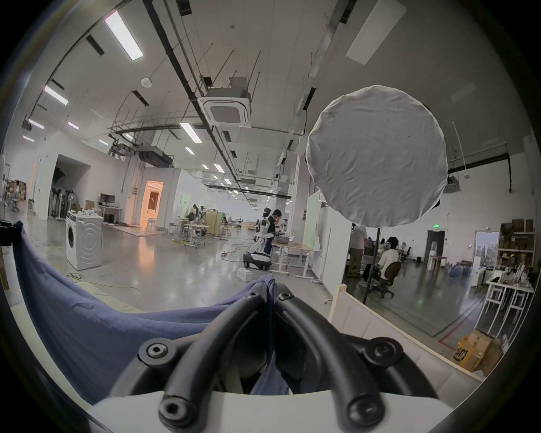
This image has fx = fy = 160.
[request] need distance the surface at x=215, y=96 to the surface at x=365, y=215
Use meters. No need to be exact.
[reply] 3.04
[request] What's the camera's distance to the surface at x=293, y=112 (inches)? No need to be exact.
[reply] 193
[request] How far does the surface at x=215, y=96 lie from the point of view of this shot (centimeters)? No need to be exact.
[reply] 228
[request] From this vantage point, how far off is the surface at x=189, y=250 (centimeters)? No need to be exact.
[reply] 438
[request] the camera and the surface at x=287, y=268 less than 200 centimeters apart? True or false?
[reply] false
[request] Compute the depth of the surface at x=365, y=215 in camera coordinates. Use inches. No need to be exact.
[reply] 35
